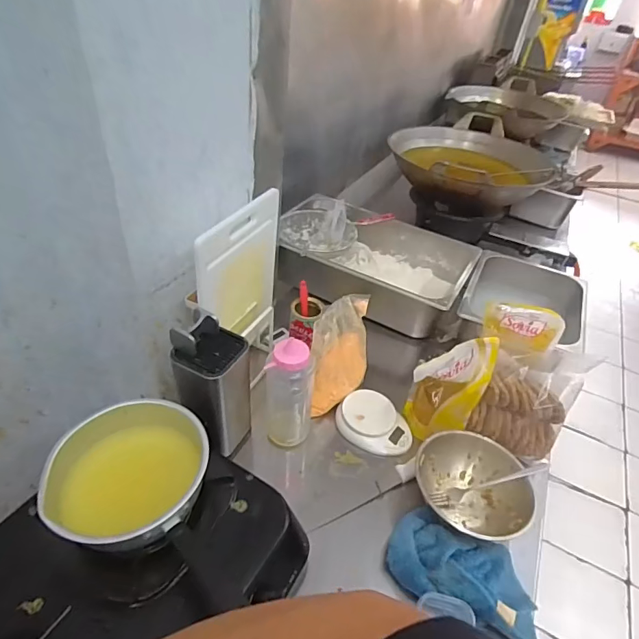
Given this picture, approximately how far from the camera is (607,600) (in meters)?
1.49

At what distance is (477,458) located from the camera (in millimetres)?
809

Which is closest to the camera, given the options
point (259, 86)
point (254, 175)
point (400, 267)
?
point (259, 86)

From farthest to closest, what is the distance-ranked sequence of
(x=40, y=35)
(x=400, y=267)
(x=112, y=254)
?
(x=400, y=267), (x=112, y=254), (x=40, y=35)

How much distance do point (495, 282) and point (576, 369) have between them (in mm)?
384

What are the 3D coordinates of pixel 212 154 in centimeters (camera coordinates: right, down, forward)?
(-18.4, -28.4, 74.8)

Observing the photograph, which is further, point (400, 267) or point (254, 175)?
point (400, 267)

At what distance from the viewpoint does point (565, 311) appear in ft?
3.61

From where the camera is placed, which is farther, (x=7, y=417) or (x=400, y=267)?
(x=400, y=267)

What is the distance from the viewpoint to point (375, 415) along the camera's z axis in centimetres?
85.9

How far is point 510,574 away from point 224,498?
1.497 ft

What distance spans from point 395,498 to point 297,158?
103.1cm

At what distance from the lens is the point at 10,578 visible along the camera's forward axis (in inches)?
21.22

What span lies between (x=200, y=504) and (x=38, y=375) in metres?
0.44

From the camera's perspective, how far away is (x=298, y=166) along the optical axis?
1384 millimetres

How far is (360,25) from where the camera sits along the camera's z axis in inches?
60.54

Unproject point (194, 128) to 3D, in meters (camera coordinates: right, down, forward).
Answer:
(-0.198, -0.302, 0.687)

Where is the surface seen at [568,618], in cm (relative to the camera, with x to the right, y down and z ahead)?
(80.8, 97.0, 141.1)

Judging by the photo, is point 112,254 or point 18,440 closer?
point 112,254

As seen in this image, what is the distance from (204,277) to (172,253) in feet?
0.27

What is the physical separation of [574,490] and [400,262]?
4.279 feet

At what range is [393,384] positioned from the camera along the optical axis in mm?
1041

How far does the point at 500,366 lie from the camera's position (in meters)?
0.82
